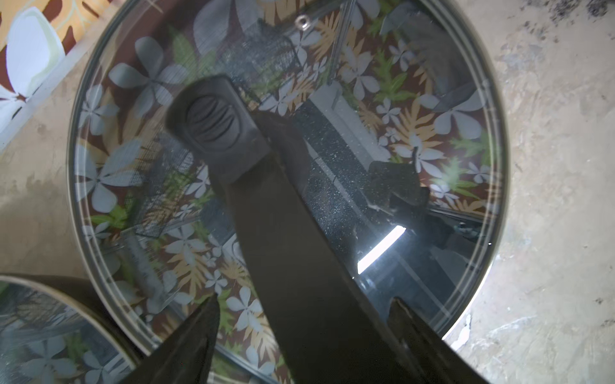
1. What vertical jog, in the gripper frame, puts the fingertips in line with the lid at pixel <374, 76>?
84mm up
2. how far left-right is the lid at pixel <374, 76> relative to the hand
70mm right
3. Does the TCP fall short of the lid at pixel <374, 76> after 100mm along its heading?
yep
